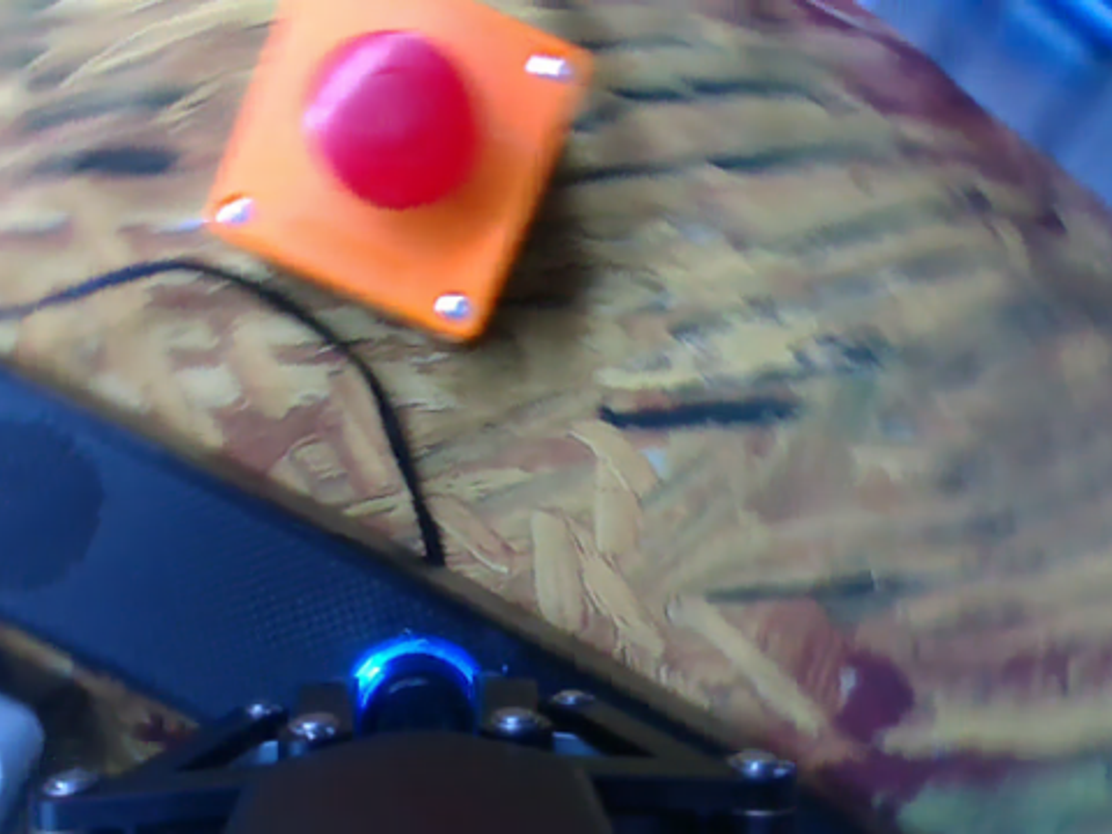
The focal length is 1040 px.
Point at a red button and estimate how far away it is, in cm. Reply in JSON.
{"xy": [388, 119], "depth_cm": 23.4}
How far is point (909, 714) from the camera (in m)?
0.33
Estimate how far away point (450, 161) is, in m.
0.24
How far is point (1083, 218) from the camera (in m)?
0.33
